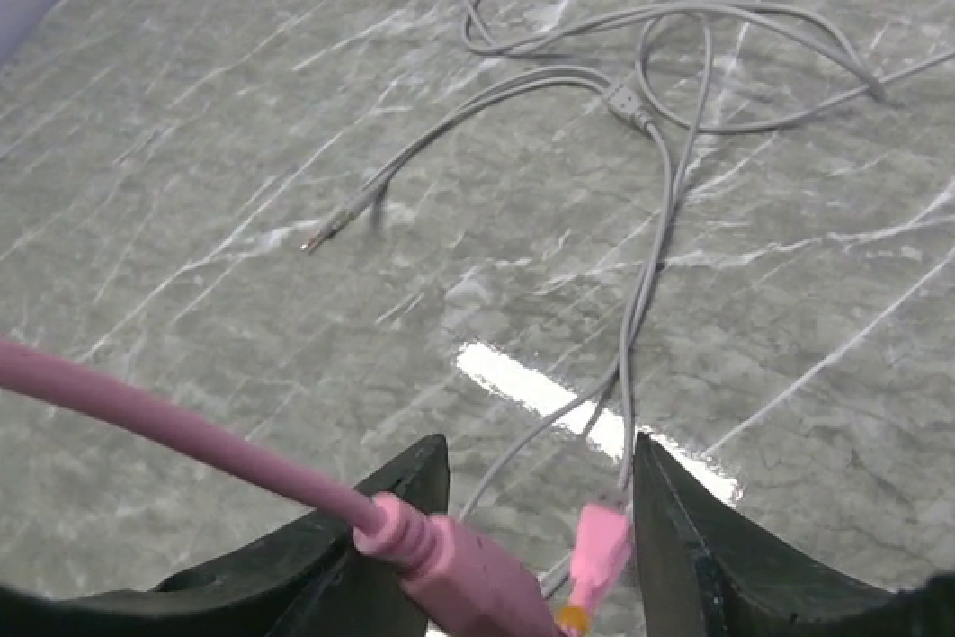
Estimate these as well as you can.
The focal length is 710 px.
> Please report the distance between the fingertips and the pink USB plug at (x=603, y=549).
a) 12 centimetres b) 20 centimetres
a) 12 centimetres
